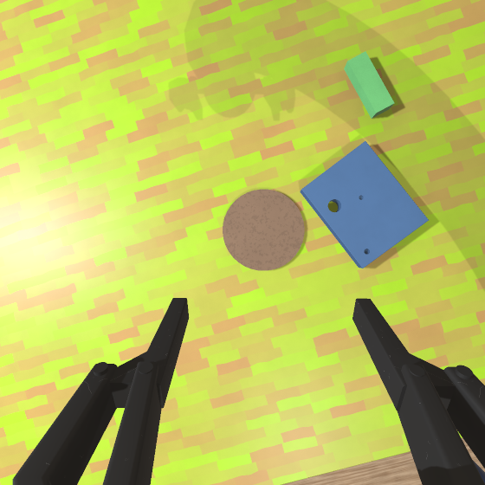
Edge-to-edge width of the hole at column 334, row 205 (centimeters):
1.5
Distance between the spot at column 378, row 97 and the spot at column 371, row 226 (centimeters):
15.1
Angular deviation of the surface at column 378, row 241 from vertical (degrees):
90
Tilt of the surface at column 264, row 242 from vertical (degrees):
90
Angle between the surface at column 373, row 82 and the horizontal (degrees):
0
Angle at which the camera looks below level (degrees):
86
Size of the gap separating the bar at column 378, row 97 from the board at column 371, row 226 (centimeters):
3.5
